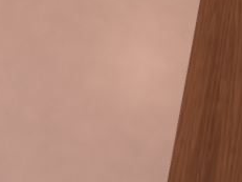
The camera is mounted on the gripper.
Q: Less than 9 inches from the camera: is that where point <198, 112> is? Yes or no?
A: no
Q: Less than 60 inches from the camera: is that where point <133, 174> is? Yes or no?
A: yes
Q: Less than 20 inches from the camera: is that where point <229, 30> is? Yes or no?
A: yes
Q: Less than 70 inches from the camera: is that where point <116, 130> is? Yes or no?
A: yes
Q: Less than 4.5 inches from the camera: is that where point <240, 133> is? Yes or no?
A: no
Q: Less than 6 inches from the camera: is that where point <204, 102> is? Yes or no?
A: no
